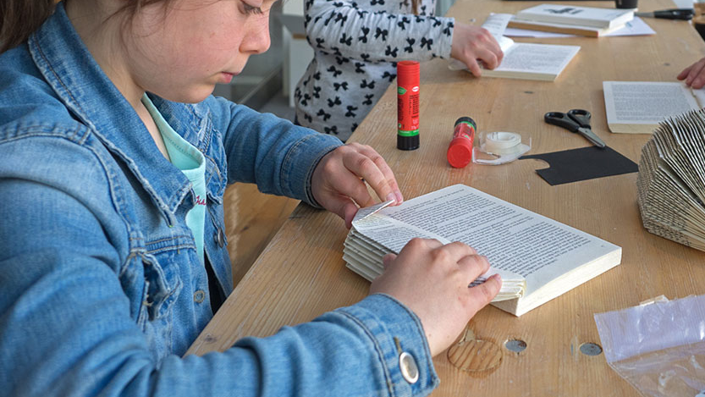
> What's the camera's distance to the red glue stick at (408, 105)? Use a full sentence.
In camera coordinates, the red glue stick at (408, 105) has a depth of 1.58 m.
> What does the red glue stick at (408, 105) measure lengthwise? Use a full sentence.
The object referred to as the red glue stick at (408, 105) is roughly 0.10 m long.
